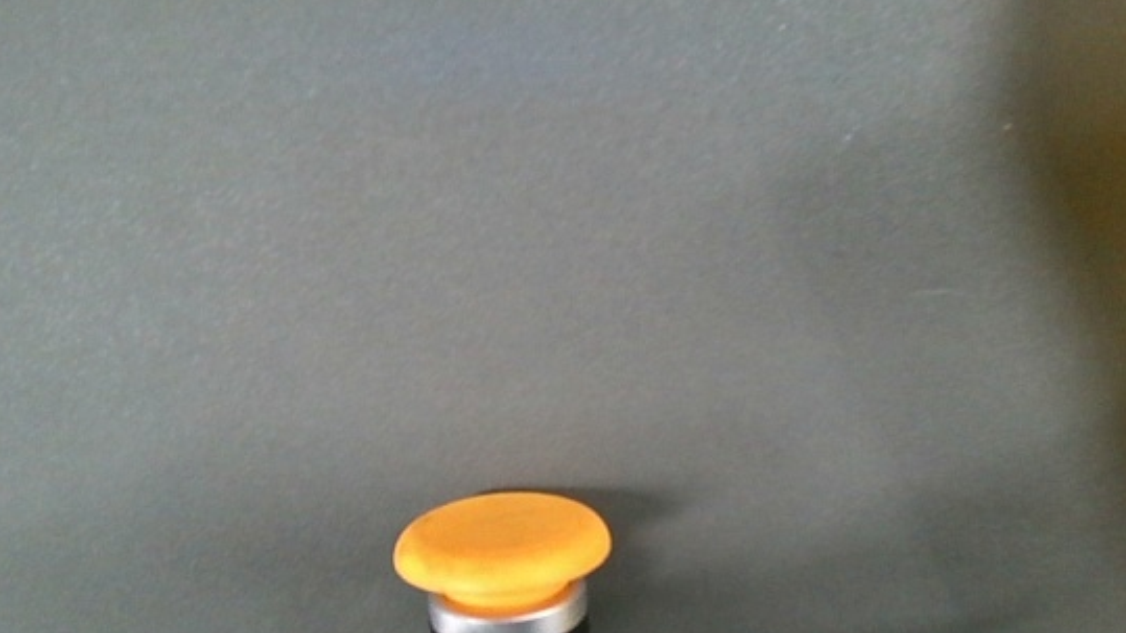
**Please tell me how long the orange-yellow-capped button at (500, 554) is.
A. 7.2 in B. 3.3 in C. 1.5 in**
C. 1.5 in

